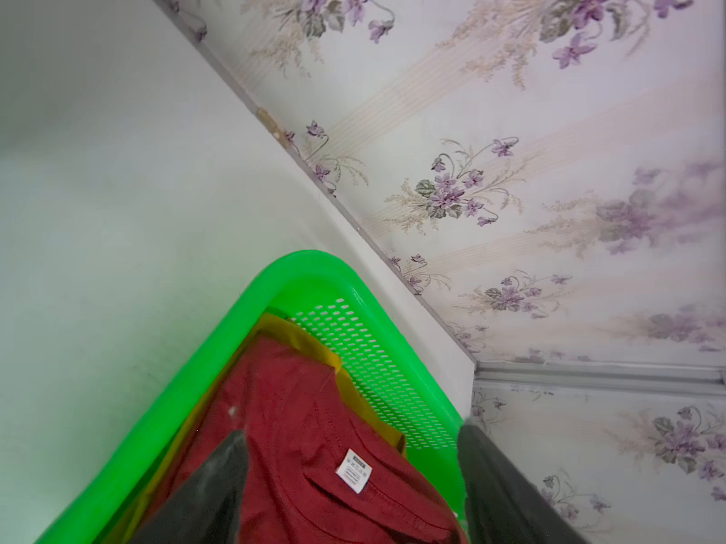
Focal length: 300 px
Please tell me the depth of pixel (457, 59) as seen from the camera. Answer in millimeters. About 257 mm.
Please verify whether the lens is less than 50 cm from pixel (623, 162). yes
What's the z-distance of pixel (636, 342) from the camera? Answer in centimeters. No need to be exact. That's 48 cm.
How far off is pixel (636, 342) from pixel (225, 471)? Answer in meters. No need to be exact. Just about 0.61 m.
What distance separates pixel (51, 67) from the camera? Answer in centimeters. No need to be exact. Looks like 20 cm.
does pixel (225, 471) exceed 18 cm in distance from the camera no
